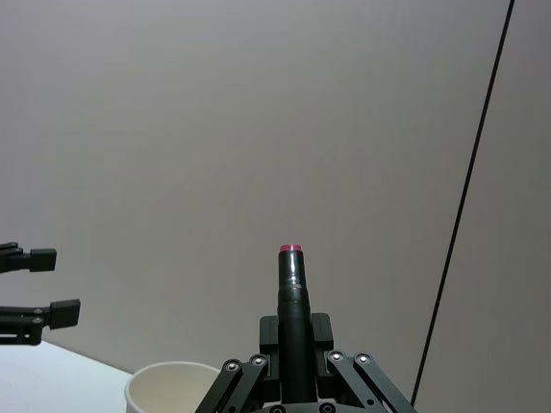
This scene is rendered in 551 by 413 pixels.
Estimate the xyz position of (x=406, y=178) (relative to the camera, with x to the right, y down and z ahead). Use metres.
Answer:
(0.140, -0.030, 0.402)

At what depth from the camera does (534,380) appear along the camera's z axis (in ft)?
1.194

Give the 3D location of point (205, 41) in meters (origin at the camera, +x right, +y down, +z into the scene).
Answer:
(-0.085, -0.200, 0.464)

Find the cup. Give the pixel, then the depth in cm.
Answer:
[167, 405], 31.2 cm

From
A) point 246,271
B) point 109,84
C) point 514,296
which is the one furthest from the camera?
point 109,84

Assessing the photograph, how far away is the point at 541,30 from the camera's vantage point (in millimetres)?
365

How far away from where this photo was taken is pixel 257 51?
44.8cm

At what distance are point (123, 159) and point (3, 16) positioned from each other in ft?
0.888

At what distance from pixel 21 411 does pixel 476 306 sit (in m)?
0.474

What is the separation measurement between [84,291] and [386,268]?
39.5 cm

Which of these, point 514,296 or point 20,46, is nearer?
point 514,296

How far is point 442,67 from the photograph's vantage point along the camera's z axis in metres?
0.392

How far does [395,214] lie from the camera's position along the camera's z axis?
405 mm

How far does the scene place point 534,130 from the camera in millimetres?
366

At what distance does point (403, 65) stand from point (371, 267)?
22.0 cm

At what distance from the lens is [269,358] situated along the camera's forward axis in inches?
5.28

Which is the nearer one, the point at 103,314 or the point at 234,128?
the point at 234,128

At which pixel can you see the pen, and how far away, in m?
(289,281), 0.158 m

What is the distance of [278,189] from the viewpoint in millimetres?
441
